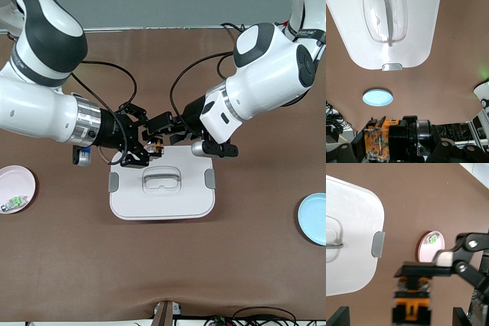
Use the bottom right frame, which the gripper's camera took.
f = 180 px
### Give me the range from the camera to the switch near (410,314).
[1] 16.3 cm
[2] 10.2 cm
[1]

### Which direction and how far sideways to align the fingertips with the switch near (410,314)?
right by 0.9 cm

